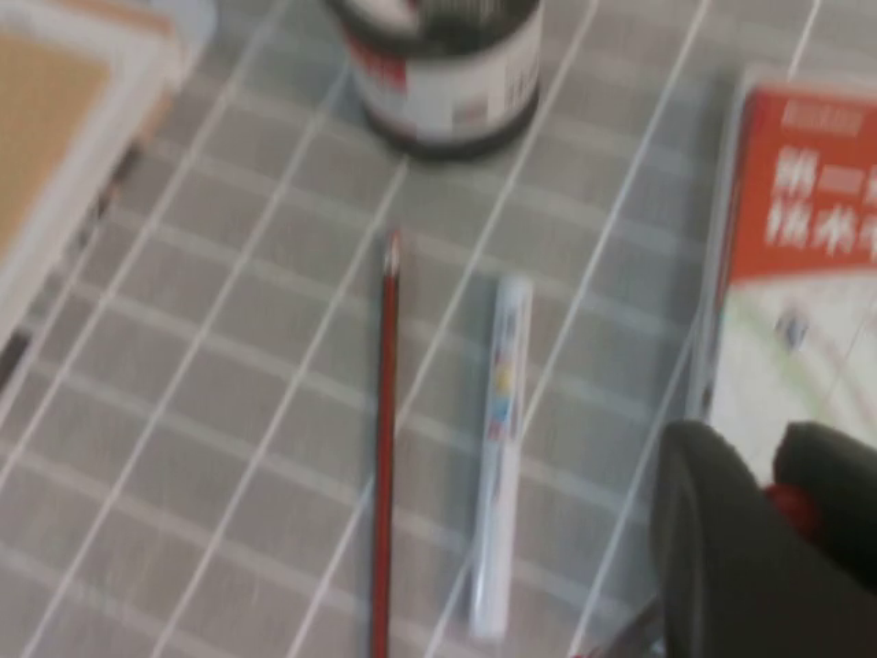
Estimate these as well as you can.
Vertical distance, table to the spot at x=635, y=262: 0 mm.
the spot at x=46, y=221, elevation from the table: 19 mm.
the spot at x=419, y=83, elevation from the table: 59 mm.
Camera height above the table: 332 mm.
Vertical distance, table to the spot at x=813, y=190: 35 mm.
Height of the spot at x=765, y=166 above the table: 34 mm.
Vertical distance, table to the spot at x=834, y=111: 34 mm.
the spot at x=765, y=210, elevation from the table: 35 mm.
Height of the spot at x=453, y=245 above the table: 0 mm.
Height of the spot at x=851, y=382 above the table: 35 mm.
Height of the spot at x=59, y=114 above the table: 22 mm.
